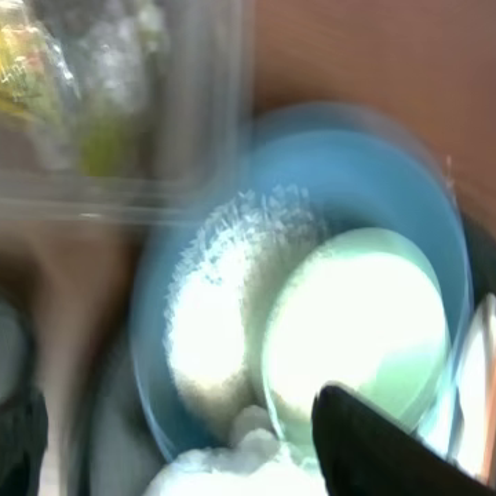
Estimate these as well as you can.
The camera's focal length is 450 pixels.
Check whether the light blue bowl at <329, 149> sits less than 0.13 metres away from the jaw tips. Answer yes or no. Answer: no
